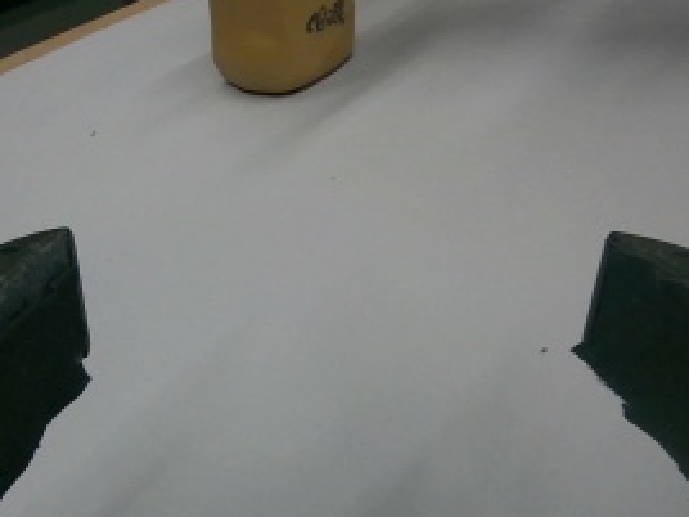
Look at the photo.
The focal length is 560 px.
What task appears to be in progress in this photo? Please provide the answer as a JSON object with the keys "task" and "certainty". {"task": "possibly approaching an object on a table in order to grasp it", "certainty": "low"}
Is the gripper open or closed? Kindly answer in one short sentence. The gripper is open.
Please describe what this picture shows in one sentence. Two dark gripper fingers extend into view from the left and right edges above a white surface, with the lower part of a yellowish-brown object bearing dark lettering visible at the top.
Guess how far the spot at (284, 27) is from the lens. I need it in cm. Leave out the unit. 28.4
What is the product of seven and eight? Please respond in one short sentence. The product of seven and eight is fifty-six.
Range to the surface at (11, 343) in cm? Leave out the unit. 7.2
